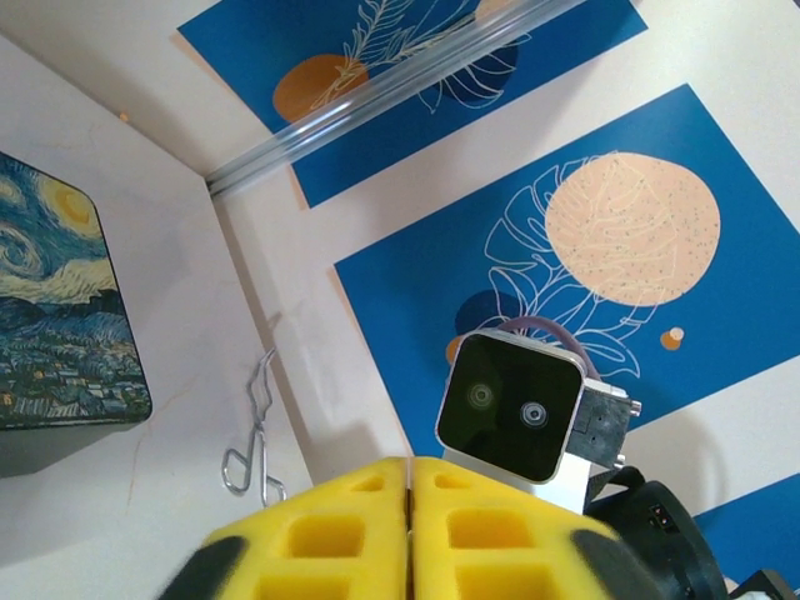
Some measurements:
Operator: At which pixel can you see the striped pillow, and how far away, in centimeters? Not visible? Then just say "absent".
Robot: absent
